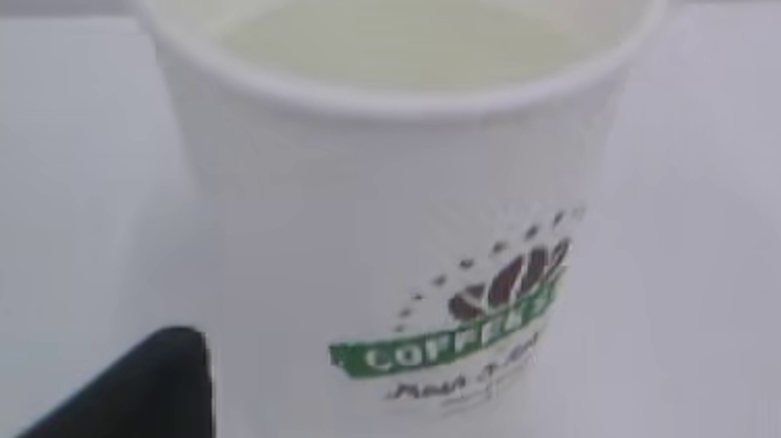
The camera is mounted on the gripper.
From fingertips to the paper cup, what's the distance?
36 mm
